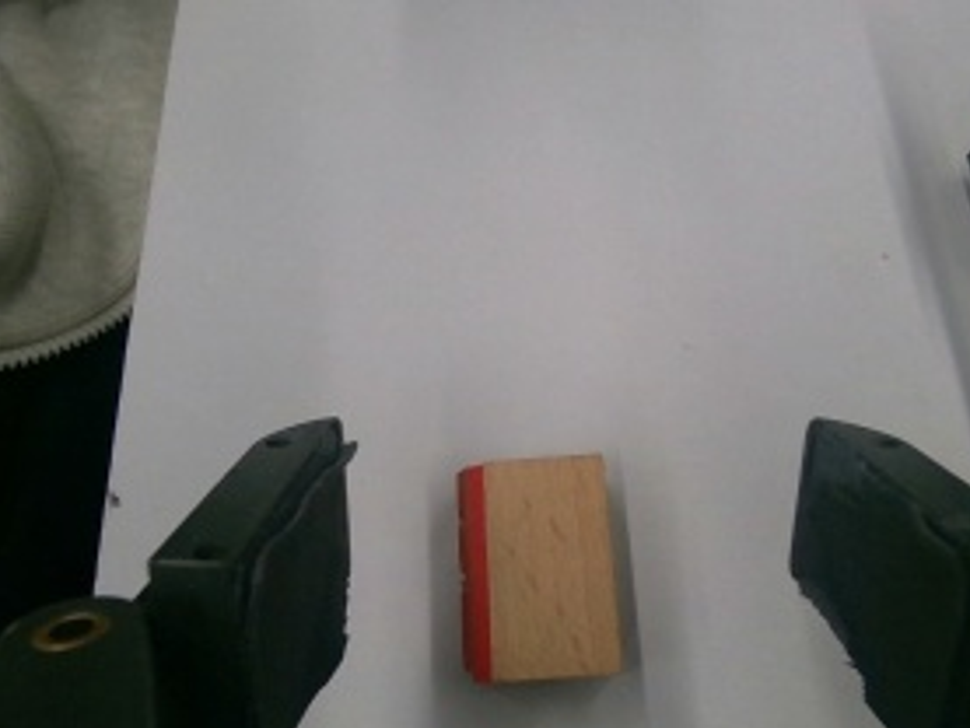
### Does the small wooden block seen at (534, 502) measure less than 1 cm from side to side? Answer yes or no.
no

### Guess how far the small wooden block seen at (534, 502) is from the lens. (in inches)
~4.9 in

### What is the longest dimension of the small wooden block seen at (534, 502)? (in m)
~0.034 m

